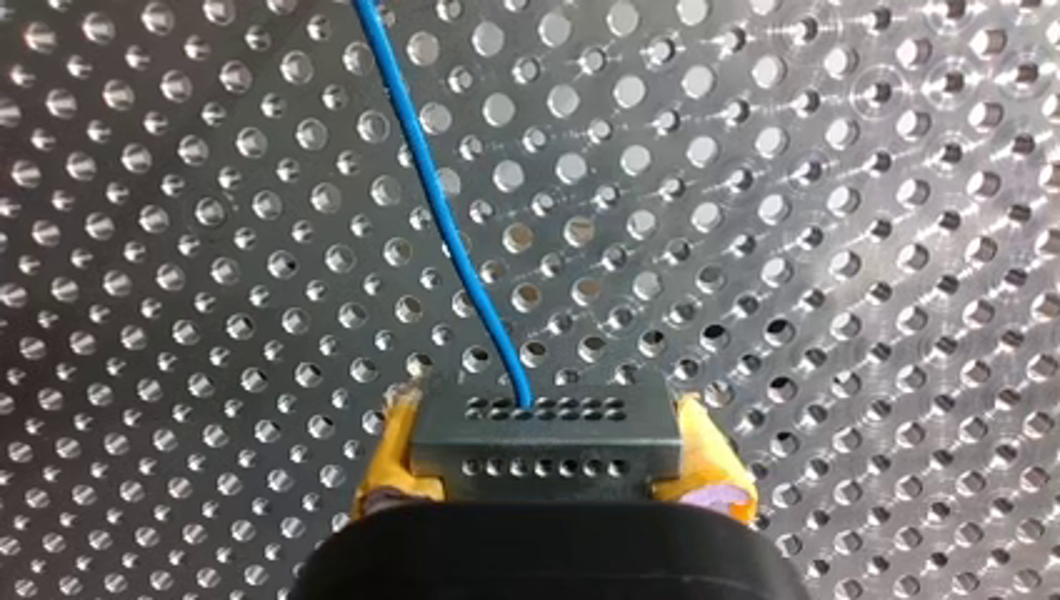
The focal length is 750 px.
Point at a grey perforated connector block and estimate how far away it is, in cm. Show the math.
Position in the image: (586, 446)
Edges: (413, 440), (678, 437)
Size in the image = √((678 − 413)² + (440 − 437)²) = 265 px
Real size ≈ 4.0 cm
Depth = focal length × real size ÷ size in the image = 750 × 4.0 ÷ 265 = 11.3 cm
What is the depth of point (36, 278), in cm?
26.3
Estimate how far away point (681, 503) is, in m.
0.08
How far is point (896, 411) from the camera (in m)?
0.25
